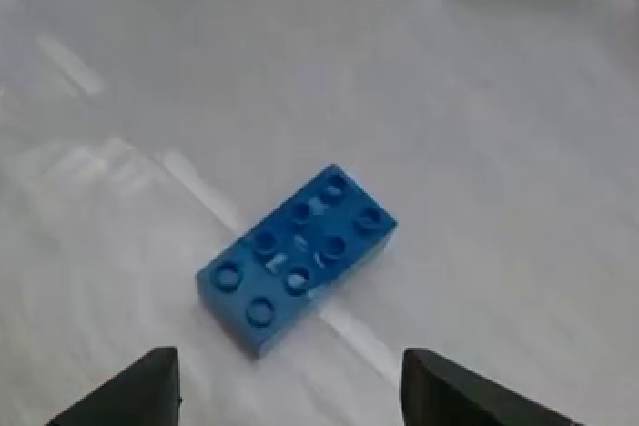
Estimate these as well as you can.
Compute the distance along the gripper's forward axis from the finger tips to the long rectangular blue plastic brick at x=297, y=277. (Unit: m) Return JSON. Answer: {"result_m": 0.087}
